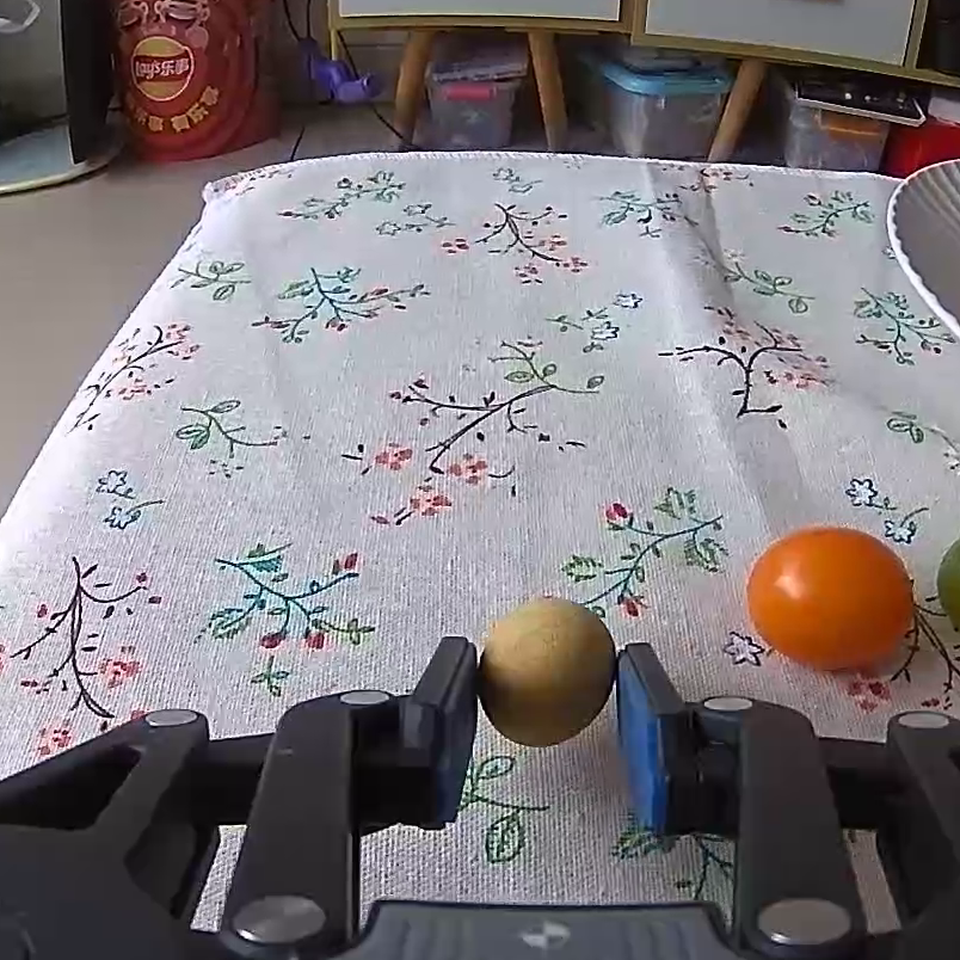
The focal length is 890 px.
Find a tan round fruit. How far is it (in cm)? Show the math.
Location: (547, 660)
Edges: (547, 598), (547, 745)
Size in the image = 745 - 598 = 147 px
Physical size ~ 2.5 cm
Depth = focal length * physical size / size in the image = 890 * 2.5 / 147 = 15.1 cm
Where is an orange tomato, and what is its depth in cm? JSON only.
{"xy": [832, 601], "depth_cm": 17.2}
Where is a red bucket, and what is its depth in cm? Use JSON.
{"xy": [189, 24], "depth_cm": 104.8}
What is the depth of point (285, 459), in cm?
22.9
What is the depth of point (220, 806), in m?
0.09
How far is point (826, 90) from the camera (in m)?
1.11
